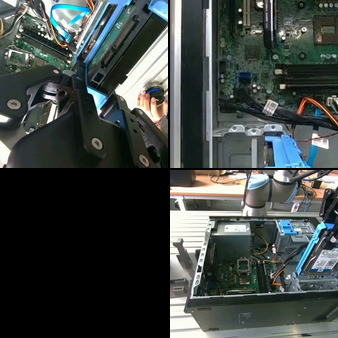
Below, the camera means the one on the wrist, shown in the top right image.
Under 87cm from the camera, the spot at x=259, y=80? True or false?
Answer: true
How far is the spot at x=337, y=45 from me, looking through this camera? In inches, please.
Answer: ~16.2in
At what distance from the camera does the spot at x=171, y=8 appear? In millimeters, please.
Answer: ~453mm
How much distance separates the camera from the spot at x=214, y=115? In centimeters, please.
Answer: ~38.2cm
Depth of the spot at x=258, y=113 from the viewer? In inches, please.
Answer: ~13.8in
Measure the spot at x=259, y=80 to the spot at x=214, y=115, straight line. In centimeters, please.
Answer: ~8.1cm
